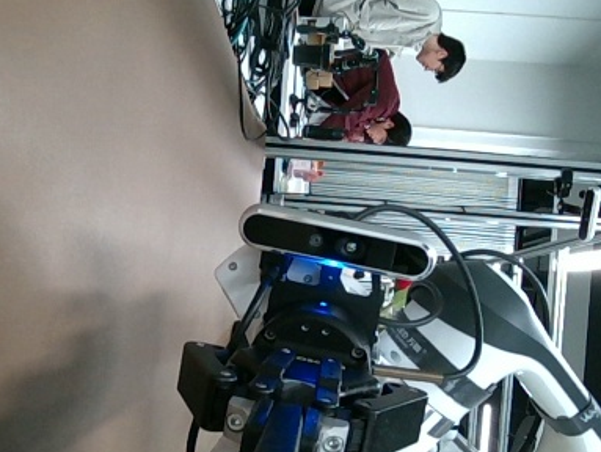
* **camera range to the spot at pixel 579,396:** 55.8 cm
* **the spot at pixel 14,44 to the spot at pixel 579,396 straight line:** 53.7 cm
* **depth separation the spot at pixel 14,44 to the spot at pixel 58,204:** 6.1 cm
* **distance from camera to the spot at pixel 66,18:** 39.0 cm
* **how much farther the spot at pixel 523,314 is than the spot at pixel 69,397:** 11.8 cm
